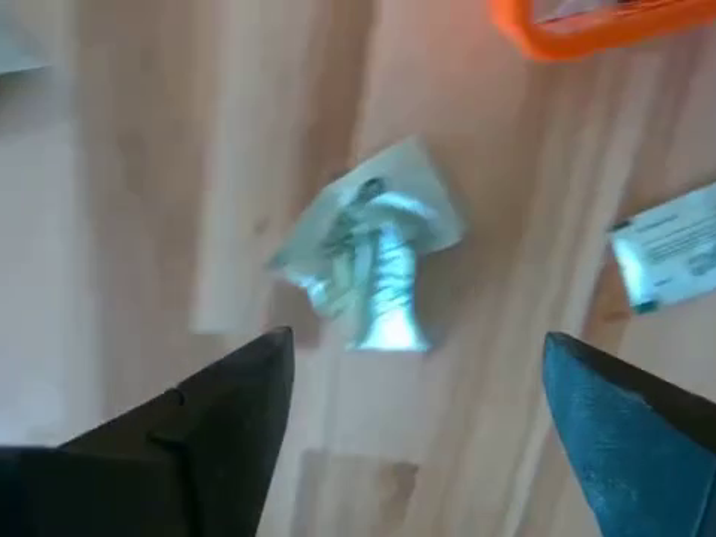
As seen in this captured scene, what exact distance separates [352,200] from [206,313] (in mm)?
64

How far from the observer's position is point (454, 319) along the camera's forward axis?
0.544 feet

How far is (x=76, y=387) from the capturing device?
178mm

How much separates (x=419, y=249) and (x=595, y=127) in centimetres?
6.7

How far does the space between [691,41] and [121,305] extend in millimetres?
202

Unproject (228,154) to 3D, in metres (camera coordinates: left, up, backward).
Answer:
(0.041, 0.036, -0.155)

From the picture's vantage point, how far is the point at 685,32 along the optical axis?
14.0 centimetres

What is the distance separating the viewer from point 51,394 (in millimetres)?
179

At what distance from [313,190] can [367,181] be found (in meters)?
0.018

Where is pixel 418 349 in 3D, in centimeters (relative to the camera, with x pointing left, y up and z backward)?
(-2.1, -2.9, -16.9)

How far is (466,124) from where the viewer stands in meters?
0.150

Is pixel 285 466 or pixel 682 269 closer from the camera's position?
pixel 682 269

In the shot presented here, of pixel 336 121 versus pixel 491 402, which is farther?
pixel 491 402

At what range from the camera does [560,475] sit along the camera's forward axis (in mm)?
180

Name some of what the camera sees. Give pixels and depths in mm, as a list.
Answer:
- crumpled sachet [367, 255]: 159 mm

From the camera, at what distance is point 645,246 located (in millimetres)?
154

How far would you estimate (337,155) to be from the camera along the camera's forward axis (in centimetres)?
15.4
